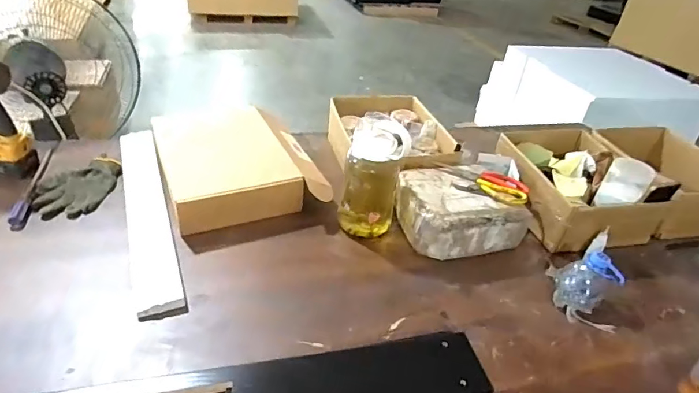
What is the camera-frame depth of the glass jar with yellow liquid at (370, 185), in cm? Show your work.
Edges: (388, 118), (357, 237)
Actual span across the view ≈ 24.6 cm
Apparent span = √((388 - 357)² + (237 - 118)²) = 123 px
Focal length ≈ 440 px
Depth = focal length · actual span / apparent span = 440 · 24.6 / 123 = 88.0 cm
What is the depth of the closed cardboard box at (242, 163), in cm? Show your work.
Edges: (176, 217), (330, 184)
Actual span across the view ≈ 36.1 cm
Apparent span = √((330 - 176)² + (217 - 184)²) = 157 px
Depth = focal length · actual span / apparent span = 440 · 36.1 / 157 = 101.2 cm
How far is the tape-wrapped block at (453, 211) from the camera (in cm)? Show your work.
Edges: (397, 185), (525, 236)
Actual span across the view ≈ 29.4 cm
Apparent span = √((525 - 397)² + (236 - 185)²) = 138 px
Depth = focal length · actual span / apparent span = 440 · 29.4 / 138 = 93.7 cm
